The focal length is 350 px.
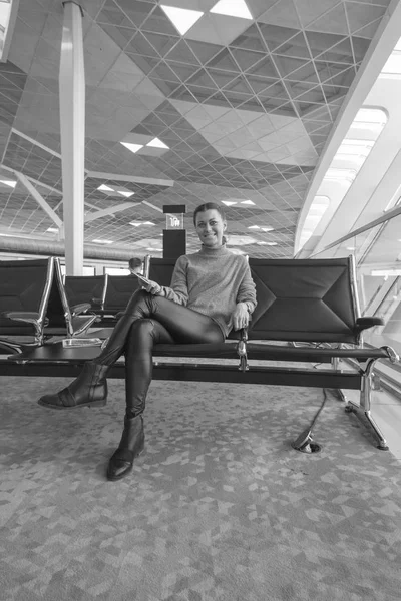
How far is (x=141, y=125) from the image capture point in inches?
473

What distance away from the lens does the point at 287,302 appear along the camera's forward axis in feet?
8.68

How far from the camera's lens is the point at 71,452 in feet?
5.65

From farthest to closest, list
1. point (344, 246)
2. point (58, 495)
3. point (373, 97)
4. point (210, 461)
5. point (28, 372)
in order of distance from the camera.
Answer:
point (373, 97)
point (344, 246)
point (28, 372)
point (210, 461)
point (58, 495)

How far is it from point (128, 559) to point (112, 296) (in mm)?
5652

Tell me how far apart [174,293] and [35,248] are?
24.3 metres

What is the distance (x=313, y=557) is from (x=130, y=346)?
3.75 ft

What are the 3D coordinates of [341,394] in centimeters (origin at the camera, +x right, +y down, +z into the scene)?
(107, 71, 262)

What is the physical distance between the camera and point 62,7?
7160 millimetres

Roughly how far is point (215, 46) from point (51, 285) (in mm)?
7993

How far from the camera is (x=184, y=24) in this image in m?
7.48

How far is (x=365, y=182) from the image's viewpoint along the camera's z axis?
13.1 metres

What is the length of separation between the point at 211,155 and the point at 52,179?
8599mm

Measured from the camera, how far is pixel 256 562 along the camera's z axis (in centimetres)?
102

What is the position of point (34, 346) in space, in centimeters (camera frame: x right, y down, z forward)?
(-125, 34, 260)

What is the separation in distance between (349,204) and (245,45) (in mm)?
8807

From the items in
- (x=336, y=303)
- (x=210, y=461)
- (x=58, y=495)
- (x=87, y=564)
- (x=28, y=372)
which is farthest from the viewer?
(x=336, y=303)

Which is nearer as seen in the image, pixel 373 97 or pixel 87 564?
pixel 87 564

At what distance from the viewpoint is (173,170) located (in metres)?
16.0

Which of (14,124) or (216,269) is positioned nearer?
(216,269)

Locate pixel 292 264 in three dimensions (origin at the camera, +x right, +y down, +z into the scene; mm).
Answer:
(723, -281, 2727)

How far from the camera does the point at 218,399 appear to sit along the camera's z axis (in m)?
2.63

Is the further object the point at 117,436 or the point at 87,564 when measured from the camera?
the point at 117,436
